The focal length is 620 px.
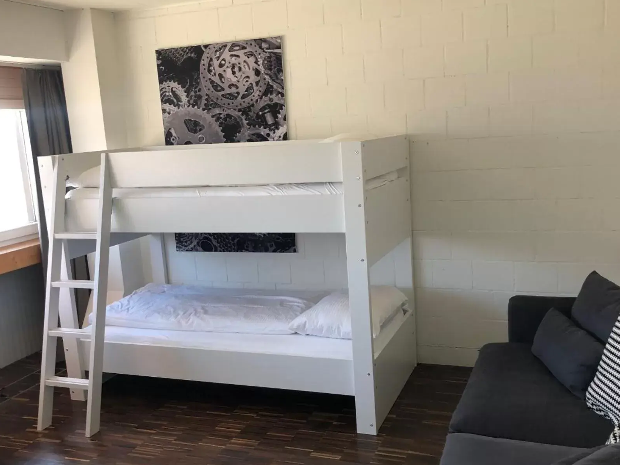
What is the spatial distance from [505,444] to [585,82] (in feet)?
7.02

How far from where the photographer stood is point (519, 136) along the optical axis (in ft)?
11.4

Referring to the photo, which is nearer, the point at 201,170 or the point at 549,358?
the point at 549,358

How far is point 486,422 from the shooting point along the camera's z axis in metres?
2.26

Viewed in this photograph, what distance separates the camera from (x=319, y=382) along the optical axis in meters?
3.15

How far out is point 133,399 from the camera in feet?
12.0

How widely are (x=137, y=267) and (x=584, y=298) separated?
10.00 feet

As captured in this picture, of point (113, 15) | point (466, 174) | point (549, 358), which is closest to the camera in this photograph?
point (549, 358)

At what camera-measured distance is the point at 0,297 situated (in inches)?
170

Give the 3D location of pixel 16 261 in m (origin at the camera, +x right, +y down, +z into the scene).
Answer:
(-1.94, 0.19, 4.18)

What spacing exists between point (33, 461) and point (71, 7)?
2.77 metres

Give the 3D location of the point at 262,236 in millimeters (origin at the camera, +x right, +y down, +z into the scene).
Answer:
(-309, 24, 4114)

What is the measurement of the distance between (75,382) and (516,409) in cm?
228

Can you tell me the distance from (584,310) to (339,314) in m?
1.23

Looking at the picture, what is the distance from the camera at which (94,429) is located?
3.28 metres

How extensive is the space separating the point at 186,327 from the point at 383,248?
1.25 meters

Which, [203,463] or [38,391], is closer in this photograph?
[203,463]

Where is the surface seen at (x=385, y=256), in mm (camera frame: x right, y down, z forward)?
(456, 145, 3739)

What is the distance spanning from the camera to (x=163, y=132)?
14.2 ft

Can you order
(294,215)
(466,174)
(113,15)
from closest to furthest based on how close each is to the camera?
(294,215) < (466,174) < (113,15)

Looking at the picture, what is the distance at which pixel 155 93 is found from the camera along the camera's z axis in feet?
14.2

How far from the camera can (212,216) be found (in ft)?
10.5

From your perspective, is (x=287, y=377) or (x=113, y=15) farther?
(x=113, y=15)
